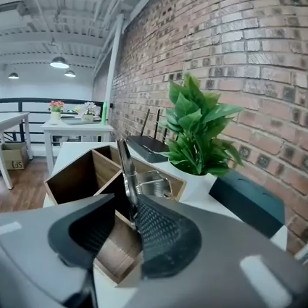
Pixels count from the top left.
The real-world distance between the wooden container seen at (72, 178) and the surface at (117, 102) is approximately one thousand five hundred fifty-two millimetres.
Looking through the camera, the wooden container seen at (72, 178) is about one hundred eighty-two millimetres away.
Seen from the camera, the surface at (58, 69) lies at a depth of two thousand four hundred ten millimetres.
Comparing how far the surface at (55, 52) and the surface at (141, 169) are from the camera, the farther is the surface at (55, 52).
